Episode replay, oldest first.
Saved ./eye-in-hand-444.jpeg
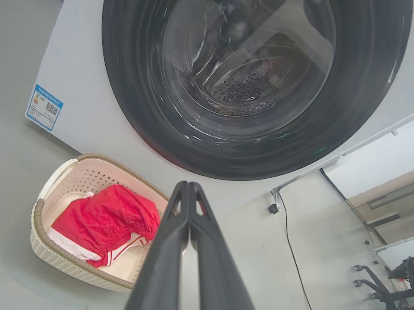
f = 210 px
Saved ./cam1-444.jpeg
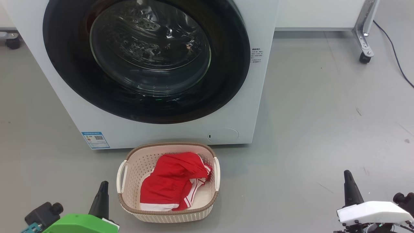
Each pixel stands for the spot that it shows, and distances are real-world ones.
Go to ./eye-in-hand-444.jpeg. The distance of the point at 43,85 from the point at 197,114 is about 13.9 in.
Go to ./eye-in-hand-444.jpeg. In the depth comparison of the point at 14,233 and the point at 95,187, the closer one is the point at 14,233.
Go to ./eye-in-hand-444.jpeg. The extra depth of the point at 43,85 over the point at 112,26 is 3.8 in.
